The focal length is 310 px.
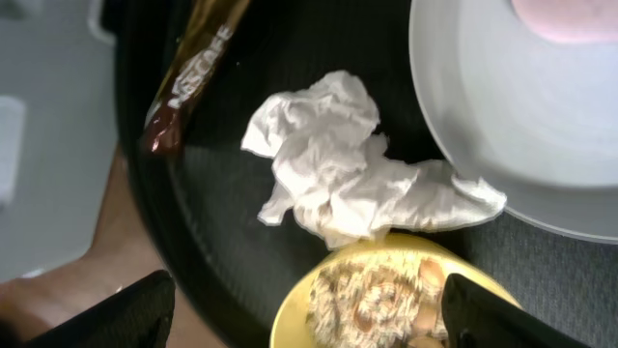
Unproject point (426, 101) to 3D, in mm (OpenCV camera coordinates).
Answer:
(54, -32, 141)

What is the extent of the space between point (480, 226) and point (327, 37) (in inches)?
5.07

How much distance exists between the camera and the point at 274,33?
167 mm

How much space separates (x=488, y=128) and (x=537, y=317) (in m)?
0.110

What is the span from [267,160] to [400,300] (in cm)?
11.2

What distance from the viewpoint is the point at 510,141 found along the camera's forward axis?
0.502 ft

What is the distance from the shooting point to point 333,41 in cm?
16.2

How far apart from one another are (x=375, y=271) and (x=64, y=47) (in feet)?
0.638

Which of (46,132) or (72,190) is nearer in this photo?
(46,132)

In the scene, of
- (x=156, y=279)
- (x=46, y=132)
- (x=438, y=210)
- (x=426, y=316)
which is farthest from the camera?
(x=426, y=316)

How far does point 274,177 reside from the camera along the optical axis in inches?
7.26

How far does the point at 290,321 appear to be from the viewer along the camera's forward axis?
0.587ft

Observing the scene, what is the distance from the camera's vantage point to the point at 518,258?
167 mm

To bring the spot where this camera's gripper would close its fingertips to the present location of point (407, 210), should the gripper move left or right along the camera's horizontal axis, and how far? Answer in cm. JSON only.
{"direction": "right", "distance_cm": 4.4}

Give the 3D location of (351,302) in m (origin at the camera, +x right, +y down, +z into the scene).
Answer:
(0.027, 0.077, 0.187)

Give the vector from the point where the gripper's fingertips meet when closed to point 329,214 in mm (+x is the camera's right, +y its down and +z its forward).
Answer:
(11, -16, 47)

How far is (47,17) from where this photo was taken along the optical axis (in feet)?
0.437

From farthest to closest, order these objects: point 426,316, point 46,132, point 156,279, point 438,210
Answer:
point 426,316
point 46,132
point 438,210
point 156,279

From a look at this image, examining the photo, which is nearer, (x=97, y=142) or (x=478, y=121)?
(x=478, y=121)

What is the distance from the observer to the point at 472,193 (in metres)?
0.139

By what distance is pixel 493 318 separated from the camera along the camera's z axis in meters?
0.070

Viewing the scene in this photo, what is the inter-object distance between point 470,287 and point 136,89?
18.4cm

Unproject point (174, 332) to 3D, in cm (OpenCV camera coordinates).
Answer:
(-9.8, 11.7, 23.0)

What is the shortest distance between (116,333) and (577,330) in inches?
8.64

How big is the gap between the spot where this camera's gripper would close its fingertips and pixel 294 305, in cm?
9.6

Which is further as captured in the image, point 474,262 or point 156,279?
point 474,262

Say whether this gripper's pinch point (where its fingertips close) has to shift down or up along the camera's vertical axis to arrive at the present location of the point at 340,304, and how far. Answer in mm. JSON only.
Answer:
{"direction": "down", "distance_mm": 45}
